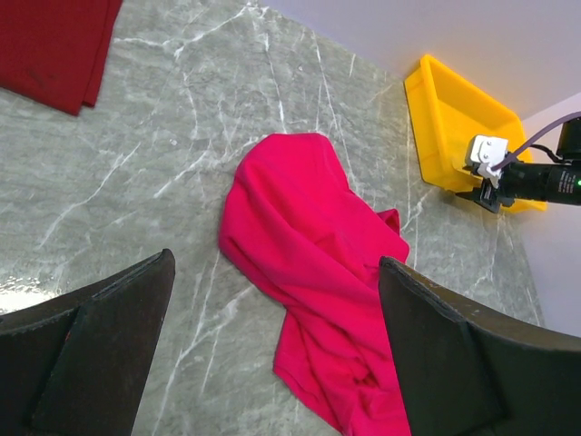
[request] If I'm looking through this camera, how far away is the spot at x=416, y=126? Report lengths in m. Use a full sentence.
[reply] The camera is separated from the spot at x=416, y=126 by 0.647 metres.
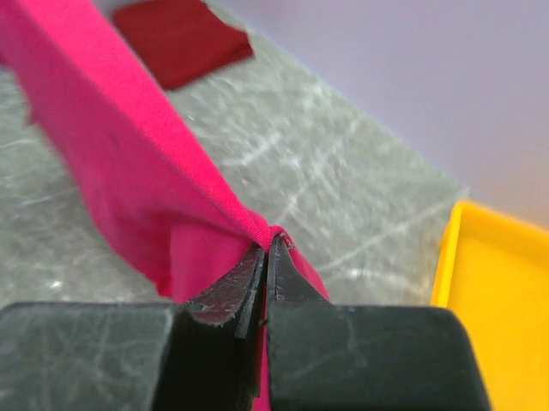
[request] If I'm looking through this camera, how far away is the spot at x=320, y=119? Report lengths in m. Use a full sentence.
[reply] The camera is separated from the spot at x=320, y=119 by 0.662 metres.
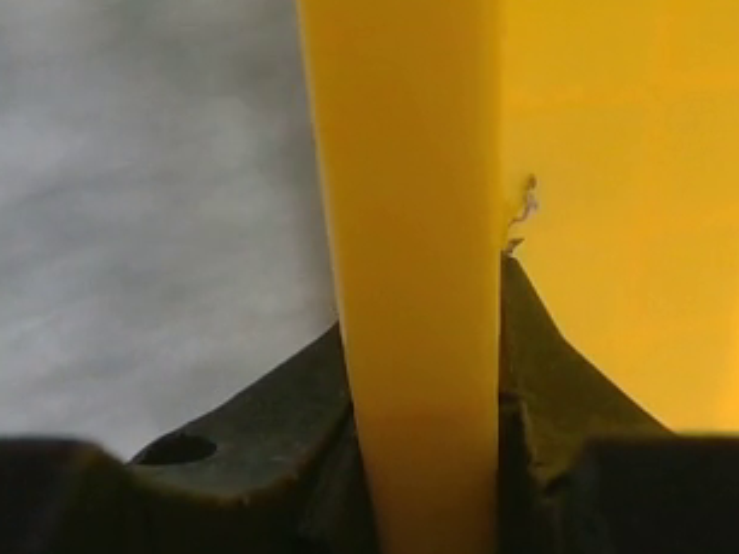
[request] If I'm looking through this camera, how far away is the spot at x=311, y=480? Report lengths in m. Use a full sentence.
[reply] The camera is separated from the spot at x=311, y=480 by 0.068 metres.
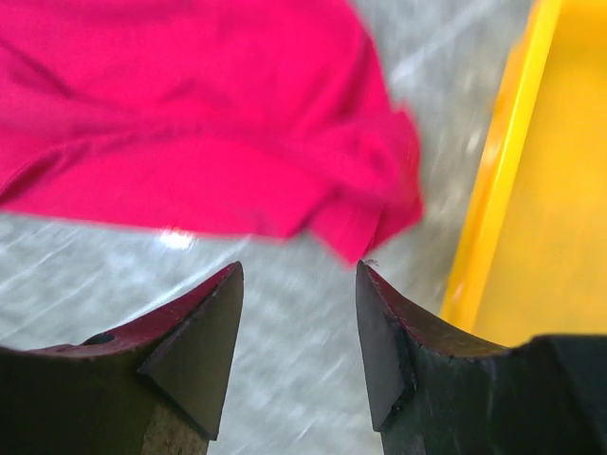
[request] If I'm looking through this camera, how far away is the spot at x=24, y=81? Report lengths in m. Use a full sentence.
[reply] The camera is separated from the spot at x=24, y=81 by 0.256 metres.
